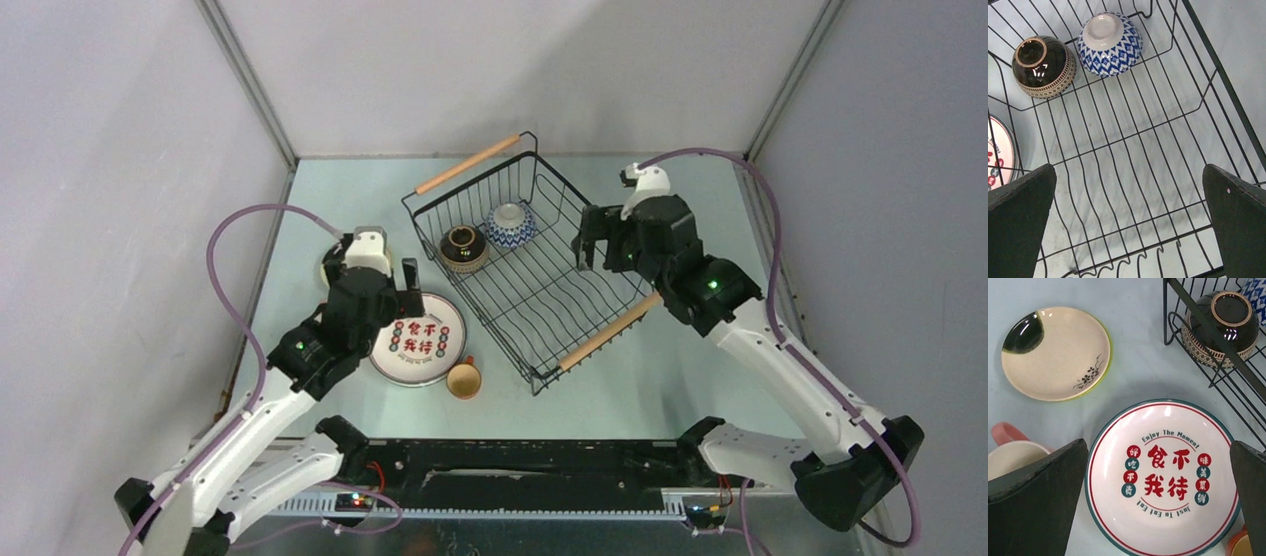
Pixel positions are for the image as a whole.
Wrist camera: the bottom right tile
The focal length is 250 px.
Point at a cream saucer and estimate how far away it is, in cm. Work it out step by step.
Location: (1057, 353)
Edge pixels: (1001, 353), (1111, 353)
Size in the image = 1111 - 1001 = 110 px
Actual size ~ 15.5 cm
Distance = focal length * actual size / size in the image = 250 * 15.5 / 110 = 35.2 cm
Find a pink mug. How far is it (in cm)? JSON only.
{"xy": [1008, 455], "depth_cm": 26.1}
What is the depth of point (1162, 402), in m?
0.34
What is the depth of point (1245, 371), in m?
0.22
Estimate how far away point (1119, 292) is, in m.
0.42
